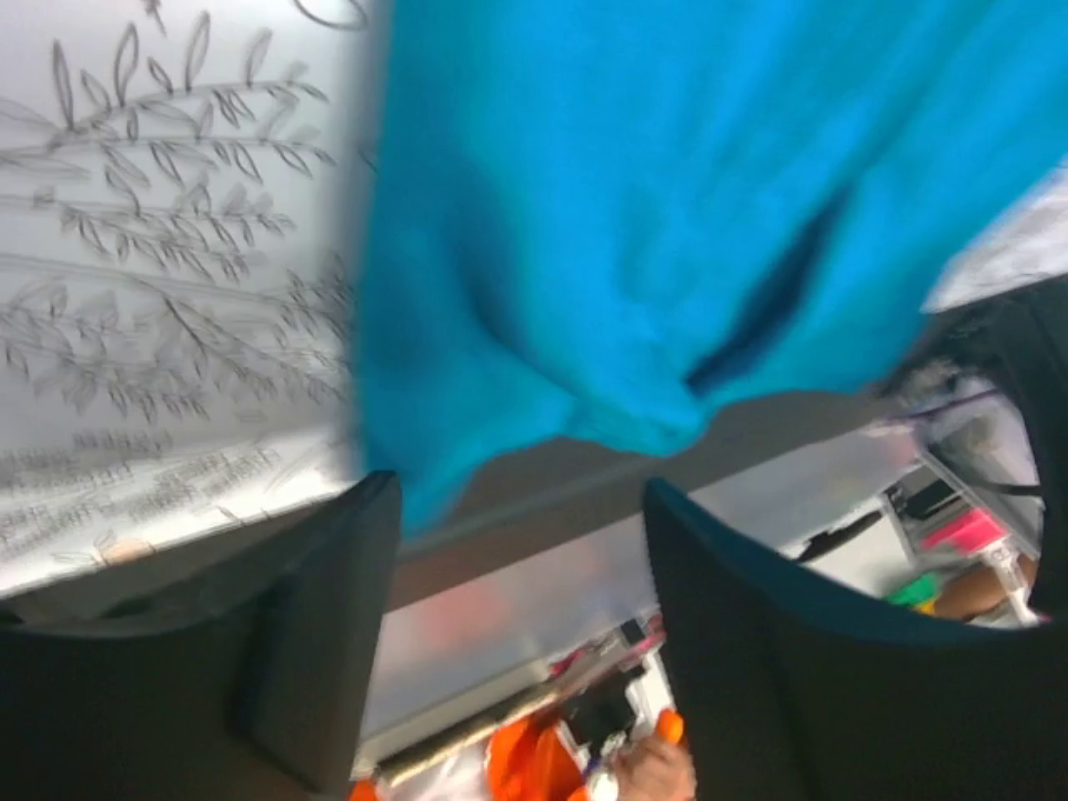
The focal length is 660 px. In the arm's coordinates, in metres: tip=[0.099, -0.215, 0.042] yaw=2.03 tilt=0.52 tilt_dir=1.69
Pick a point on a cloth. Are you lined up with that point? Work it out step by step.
Cloth: at (654, 216)
Spot straight below the gripper: (472, 410)
Gap right in the image ≈ 0.050 m
Gap up in the image ≈ 0.036 m
Image right, in the arm's axes = (cos(yaw), sin(yaw)) = (cos(2.03), sin(2.03)) = (-0.443, 0.896)
Image up, in the arm's axes = (-sin(yaw), cos(yaw)) = (-0.896, -0.443)
Move = gap right * image right + gap up * image up = 0.050 * (-0.443, 0.896) + 0.036 * (-0.896, -0.443) = (-0.054, 0.029) m
Target = tip + move = (0.099, -0.215) + (-0.054, 0.029) = (0.045, -0.186) m
Length of the move = sqrt((-0.054)^2 + 0.029^2) = 0.061 m
Lined up (within 0.02 m)? 0.061 >= 0.02, so no
